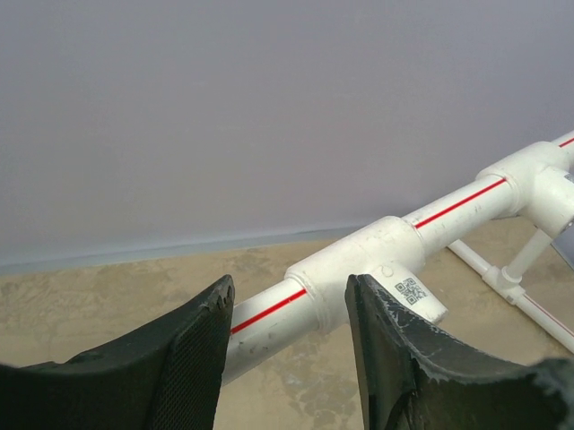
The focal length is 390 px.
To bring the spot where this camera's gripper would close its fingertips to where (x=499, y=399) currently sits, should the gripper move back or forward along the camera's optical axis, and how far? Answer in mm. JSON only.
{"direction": "back", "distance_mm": 106}

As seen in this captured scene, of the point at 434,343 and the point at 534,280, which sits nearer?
the point at 434,343

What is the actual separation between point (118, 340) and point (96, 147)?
1.571ft

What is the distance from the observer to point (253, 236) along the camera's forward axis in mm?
691

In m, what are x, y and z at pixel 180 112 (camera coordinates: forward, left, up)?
(0.492, 0.131, 0.127)

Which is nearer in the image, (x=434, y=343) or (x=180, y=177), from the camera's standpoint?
(x=434, y=343)

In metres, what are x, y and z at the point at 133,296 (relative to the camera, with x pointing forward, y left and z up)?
(0.594, 0.229, -0.123)

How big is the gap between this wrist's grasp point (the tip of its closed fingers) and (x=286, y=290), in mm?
7

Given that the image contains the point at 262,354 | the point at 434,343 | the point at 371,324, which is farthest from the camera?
the point at 262,354

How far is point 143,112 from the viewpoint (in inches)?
19.01

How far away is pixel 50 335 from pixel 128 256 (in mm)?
153

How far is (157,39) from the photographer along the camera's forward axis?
1.390ft

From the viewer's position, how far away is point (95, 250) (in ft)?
2.10

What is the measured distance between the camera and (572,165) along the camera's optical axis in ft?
0.83

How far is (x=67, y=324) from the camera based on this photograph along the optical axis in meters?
0.56

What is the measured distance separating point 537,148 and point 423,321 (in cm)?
20.9

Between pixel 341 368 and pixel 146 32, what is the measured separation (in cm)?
47.8

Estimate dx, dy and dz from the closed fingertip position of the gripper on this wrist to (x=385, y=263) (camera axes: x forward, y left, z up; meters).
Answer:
(0.016, -0.038, 0.005)

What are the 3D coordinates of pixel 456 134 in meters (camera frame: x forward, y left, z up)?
(0.620, -0.283, 0.134)

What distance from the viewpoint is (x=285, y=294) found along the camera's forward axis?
0.15 m

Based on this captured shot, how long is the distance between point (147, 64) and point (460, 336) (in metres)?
0.57

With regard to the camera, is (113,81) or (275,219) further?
(275,219)

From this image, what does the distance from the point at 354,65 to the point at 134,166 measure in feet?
1.05

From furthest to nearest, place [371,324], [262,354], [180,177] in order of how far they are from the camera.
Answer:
[180,177], [262,354], [371,324]

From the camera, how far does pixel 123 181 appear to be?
552mm

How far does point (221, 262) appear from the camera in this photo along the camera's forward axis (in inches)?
25.54

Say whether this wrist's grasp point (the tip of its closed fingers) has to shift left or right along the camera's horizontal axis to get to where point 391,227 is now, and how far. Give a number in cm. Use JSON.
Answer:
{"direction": "right", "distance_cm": 4.4}
